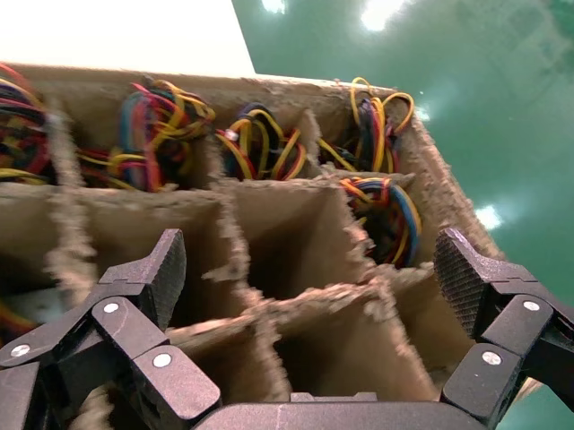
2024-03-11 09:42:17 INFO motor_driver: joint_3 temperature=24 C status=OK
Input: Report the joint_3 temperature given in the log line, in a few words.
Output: 24 C
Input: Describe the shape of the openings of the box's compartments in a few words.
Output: Roughly square or rectangular
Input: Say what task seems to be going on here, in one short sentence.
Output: A gripper seems to be picking or placing bundles of wires in a divided cardboard box.
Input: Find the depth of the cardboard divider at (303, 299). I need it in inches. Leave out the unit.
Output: 10.0
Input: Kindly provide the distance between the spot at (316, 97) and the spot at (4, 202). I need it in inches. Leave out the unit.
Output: 9.5
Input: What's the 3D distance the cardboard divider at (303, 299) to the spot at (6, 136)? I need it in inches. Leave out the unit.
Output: 8.0
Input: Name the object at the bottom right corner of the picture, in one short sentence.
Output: It is one of the gripper's black fingers.
